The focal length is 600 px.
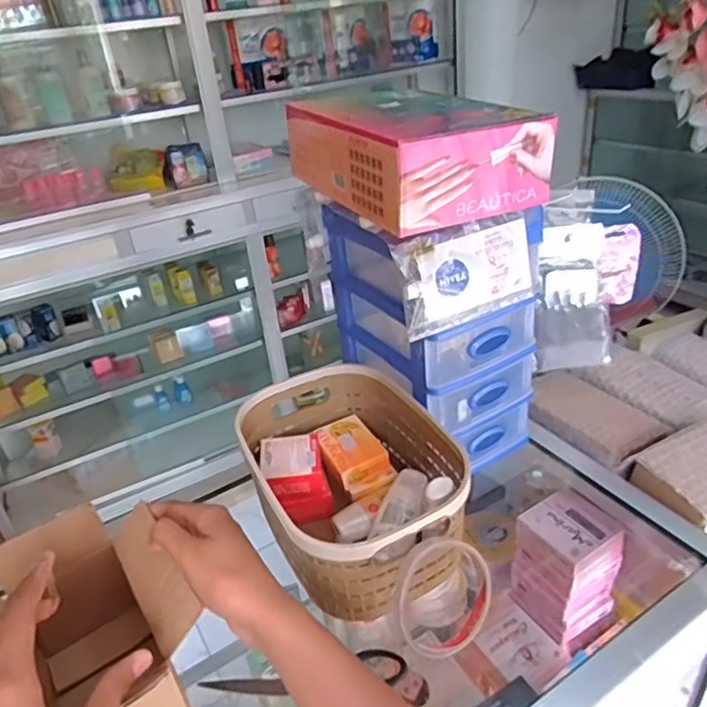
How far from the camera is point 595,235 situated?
2.177 feet

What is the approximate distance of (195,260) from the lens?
77.20 inches

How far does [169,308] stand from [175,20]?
0.820m

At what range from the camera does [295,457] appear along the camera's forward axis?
565 millimetres

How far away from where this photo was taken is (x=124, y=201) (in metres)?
1.698

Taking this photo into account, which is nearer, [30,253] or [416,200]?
[416,200]

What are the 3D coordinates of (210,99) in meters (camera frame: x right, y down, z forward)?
(-0.414, -0.733, 1.726)

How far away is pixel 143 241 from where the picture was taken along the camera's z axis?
5.471ft

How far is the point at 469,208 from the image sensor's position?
1.476ft

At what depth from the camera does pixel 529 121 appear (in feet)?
1.439

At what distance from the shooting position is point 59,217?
1639 millimetres

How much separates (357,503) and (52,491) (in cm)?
168.8

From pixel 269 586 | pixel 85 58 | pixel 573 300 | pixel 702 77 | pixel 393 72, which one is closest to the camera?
pixel 269 586

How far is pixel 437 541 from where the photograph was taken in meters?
0.458

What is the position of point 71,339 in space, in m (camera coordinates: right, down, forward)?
(-0.811, -0.040, 1.722)

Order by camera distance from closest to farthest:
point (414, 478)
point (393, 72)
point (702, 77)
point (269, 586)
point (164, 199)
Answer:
point (269, 586) → point (414, 478) → point (702, 77) → point (164, 199) → point (393, 72)

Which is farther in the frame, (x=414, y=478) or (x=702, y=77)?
(x=702, y=77)

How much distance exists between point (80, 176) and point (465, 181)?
1.552 metres

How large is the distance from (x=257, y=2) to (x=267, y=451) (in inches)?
66.81

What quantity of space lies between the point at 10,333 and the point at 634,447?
1.596m

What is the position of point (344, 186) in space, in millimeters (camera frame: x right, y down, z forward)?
(-7, -136, 488)

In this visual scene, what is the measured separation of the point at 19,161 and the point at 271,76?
2.603ft

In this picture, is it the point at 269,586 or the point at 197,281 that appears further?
the point at 197,281
